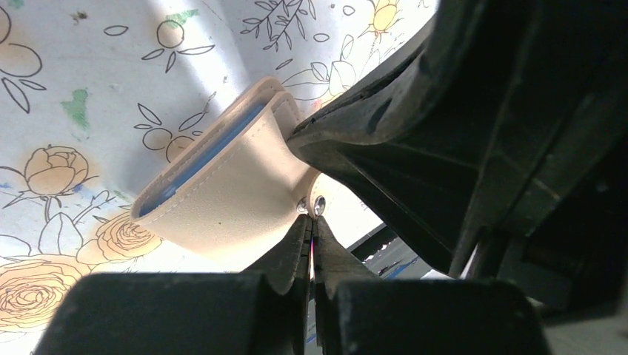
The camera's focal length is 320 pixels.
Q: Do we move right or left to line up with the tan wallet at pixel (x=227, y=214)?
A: left
